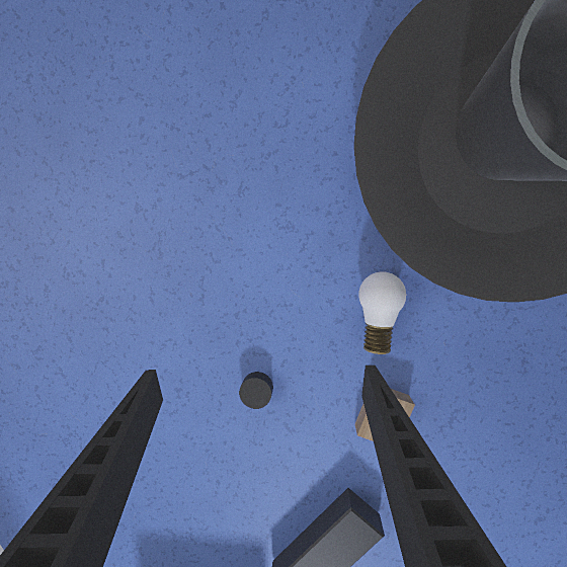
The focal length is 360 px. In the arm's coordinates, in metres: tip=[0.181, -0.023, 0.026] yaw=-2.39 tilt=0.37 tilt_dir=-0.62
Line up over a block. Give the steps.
Block: pixel (335, 536)
Going straight down, the gripper lands at: (282, 320)
Offset right in the image ≈ 0.033 m
Offset up in the image ≈ -0.139 m
Image right, in the arm's axes = (cos(yaw), sin(yaw)) = (cos(-2.39), sin(-2.39)) = (-0.731, -0.683)
Image up, in the arm's axes = (-sin(yaw), cos(yaw)) = (0.683, -0.731)
Move = offset right × image right + offset up × image up = 0.033 × (-0.731, -0.683) + (-0.139) × (0.683, -0.731) = (-0.119, 0.079) m
Goal = tip + move = (0.181, -0.023) + (-0.119, 0.079) = (0.062, 0.056) m
Length of the move = √((-0.119)² + 0.079²) = 0.143 m
Lined up before moving (within 0.02 m)? 0.143 ≥ 0.02, so no
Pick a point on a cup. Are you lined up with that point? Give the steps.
Cup: pixel (499, 109)
Going straight down, the gripper lands at: (282, 320)
Offset right in the image ≈ 0.096 m
Offset up in the image ≈ 0.104 m
Image right, in the arm's axes = (cos(yaw), sin(yaw)) = (cos(-2.39), sin(-2.39)) = (-0.731, -0.683)
Image up, in the arm's axes = (-sin(yaw), cos(yaw)) = (0.683, -0.731)
Move = offset right × image right + offset up × image up = 0.096 × (-0.731, -0.683) + 0.104 × (0.683, -0.731) = (0.001, -0.142) m
Goal = tip + move = (0.181, -0.023) + (0.001, -0.142) = (0.182, -0.165) m
Length of the move = √(0.001² + (-0.142)²) = 0.142 m
Lined up (within 0.02 m)? 0.142 ≥ 0.02, so no
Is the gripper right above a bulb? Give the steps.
Bulb: pixel (381, 309)
Going straight down, the gripper lands at: (282, 320)
Offset right in the image ≈ 0.060 m
Offset up in the image ≈ 0.013 m
Image right, in the arm's axes = (cos(yaw), sin(yaw)) = (cos(-2.39), sin(-2.39)) = (-0.731, -0.683)
Image up, in the arm's axes = (-sin(yaw), cos(yaw)) = (0.683, -0.731)
Move = offset right × image right + offset up × image up = 0.060 × (-0.731, -0.683) + 0.013 × (0.683, -0.731) = (-0.035, -0.050) m
Goal = tip + move = (0.181, -0.023) + (-0.035, -0.050) = (0.146, -0.073) m
Length of the move = √((-0.035)² + (-0.050)²) = 0.061 m
Lined up (within 0.02 m)? 0.061 ≥ 0.02, so no
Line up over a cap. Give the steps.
Cap: pixel (256, 390)
Going straight down, the gripper lands at: (282, 320)
Offset right in the image ≈ -0.018 m
Offset up in the image ≈ -0.044 m
Image right, in the arm's axes = (cos(yaw), sin(yaw)) = (cos(-2.39), sin(-2.39)) = (-0.731, -0.683)
Image up, in the arm's axes = (-sin(yaw), cos(yaw)) = (0.683, -0.731)
Move = offset right × image right + offset up × image up = -0.018 × (-0.731, -0.683) + (-0.044) × (0.683, -0.731) = (-0.017, 0.044) m
Goal = tip + move = (0.181, -0.023) + (-0.017, 0.044) = (0.164, 0.021) m
Length of the move = √((-0.017)² + 0.044²) = 0.047 m
Lined up before moving (within 0.02 m)? 0.047 ≥ 0.02, so no
